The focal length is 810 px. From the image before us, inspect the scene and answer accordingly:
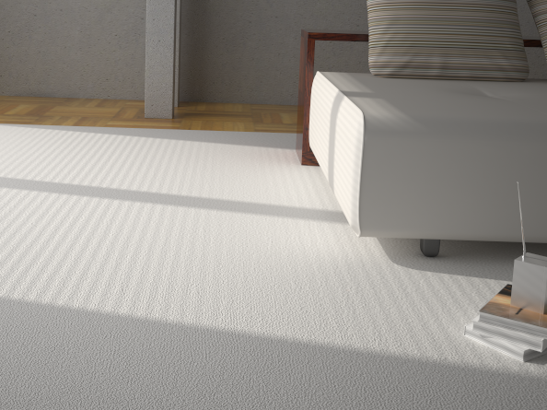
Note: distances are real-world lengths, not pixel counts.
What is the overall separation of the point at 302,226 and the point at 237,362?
126 cm

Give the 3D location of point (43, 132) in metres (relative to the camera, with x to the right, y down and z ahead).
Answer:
(-1.45, -0.46, 5.05)

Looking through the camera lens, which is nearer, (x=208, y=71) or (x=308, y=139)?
(x=308, y=139)

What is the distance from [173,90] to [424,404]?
13.7 feet

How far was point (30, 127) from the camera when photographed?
518cm

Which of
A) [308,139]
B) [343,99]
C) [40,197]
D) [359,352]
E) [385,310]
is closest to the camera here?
[359,352]

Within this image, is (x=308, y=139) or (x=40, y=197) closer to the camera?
(x=40, y=197)

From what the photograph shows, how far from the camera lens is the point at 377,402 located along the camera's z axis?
6.36 ft

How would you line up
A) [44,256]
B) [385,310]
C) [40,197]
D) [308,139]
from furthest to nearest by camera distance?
[308,139]
[40,197]
[44,256]
[385,310]

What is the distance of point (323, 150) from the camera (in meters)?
3.66

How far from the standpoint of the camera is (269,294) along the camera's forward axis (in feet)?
8.36

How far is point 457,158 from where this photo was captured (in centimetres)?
281

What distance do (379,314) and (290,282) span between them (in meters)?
0.34

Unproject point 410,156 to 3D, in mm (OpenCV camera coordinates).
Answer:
(463, -168, 2795)

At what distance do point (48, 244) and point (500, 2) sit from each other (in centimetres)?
256

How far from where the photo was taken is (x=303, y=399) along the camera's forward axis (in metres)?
1.93

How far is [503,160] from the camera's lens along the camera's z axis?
2.81 m

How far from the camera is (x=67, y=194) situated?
11.8ft

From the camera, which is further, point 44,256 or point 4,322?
point 44,256

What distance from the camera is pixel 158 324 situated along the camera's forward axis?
2.28 m

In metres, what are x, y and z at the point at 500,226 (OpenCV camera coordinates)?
(0.78, 0.07, 2.88)

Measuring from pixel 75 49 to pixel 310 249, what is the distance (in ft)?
13.8

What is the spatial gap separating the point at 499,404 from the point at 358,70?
4.99m
